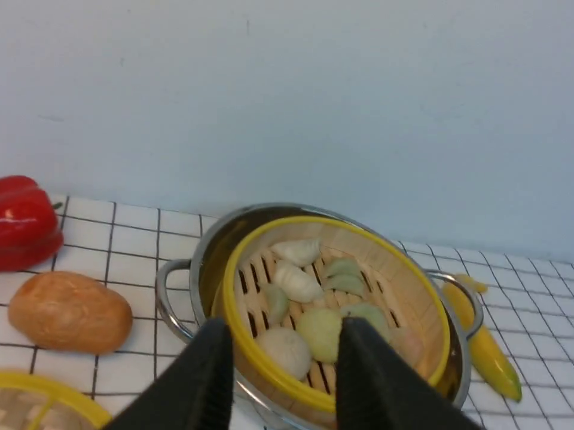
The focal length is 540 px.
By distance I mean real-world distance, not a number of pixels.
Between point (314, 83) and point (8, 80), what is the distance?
284 millimetres

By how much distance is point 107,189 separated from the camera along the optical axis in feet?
1.890

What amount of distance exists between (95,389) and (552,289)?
0.642 m

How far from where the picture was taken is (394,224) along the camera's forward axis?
0.722 m

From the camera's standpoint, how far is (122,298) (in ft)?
1.427

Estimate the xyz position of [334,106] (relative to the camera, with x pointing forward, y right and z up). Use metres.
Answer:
(0.575, 0.050, 0.116)

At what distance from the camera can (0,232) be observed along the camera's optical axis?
0.434 meters

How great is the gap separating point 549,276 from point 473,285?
7.13 inches

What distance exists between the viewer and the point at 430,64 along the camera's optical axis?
0.568 m

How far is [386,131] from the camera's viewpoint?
61.3 cm

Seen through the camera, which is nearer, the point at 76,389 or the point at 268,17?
the point at 76,389

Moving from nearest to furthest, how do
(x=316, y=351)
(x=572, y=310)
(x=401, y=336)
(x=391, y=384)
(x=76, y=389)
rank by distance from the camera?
(x=391, y=384), (x=76, y=389), (x=316, y=351), (x=401, y=336), (x=572, y=310)

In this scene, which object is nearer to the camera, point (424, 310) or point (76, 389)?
point (76, 389)

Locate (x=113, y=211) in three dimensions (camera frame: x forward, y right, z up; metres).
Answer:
(0.567, -0.183, 0.004)

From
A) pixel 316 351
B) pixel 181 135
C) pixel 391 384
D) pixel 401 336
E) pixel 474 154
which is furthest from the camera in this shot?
pixel 474 154

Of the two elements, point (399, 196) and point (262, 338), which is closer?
point (262, 338)

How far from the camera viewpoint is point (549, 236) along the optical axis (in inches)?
31.84

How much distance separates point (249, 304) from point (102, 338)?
5.39 inches

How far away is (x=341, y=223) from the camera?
22.76 inches

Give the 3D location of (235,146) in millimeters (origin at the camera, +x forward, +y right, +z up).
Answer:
(576, -55, 73)

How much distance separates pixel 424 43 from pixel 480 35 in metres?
0.059

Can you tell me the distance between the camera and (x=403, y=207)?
0.702 metres

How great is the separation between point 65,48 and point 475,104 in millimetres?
430
